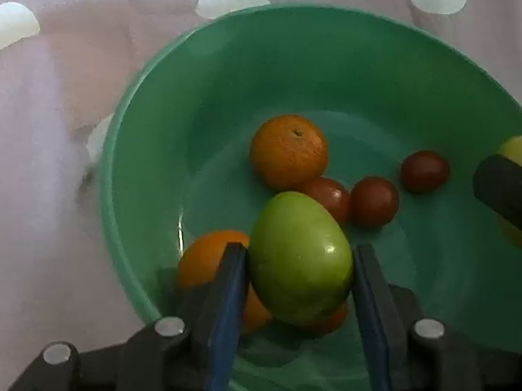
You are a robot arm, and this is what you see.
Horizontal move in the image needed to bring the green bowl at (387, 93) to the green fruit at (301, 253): left.
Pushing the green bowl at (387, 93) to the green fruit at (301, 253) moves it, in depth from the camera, closer
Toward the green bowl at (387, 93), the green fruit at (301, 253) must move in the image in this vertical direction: up.
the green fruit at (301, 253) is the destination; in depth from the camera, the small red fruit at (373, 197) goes closer
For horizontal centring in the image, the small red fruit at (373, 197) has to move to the left.
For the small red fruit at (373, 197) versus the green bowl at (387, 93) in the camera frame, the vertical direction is down.
